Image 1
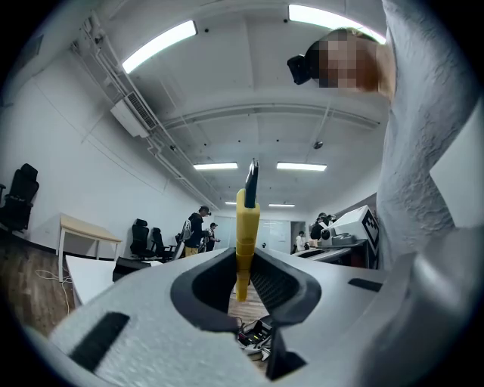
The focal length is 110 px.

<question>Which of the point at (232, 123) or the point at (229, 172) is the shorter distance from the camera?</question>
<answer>The point at (232, 123)</answer>
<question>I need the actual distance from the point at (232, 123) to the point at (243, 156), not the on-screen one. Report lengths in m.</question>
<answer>1.18 metres</answer>
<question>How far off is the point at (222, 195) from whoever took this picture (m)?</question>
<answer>6.10 metres</answer>
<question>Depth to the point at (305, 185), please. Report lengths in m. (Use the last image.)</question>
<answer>4.49 metres</answer>
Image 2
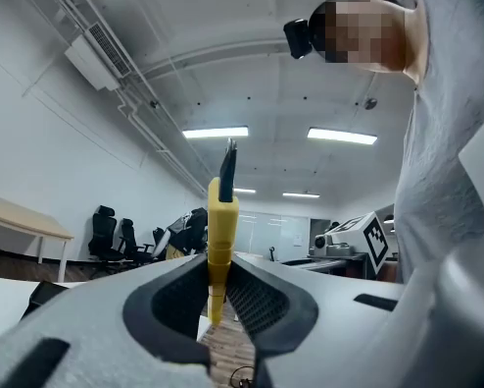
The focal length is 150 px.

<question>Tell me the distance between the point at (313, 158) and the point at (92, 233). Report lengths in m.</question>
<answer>5.22 metres</answer>
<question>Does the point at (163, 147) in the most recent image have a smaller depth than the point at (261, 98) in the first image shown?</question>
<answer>No</answer>
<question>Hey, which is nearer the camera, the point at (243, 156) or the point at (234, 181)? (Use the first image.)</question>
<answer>The point at (243, 156)</answer>
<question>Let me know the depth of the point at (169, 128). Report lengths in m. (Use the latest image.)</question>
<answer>2.95 metres</answer>
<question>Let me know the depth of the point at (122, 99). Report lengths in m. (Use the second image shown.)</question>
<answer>1.51 metres</answer>
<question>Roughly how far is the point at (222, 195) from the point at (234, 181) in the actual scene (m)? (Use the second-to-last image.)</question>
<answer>1.63 metres</answer>
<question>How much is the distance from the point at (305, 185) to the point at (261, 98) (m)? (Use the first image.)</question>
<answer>3.91 metres</answer>
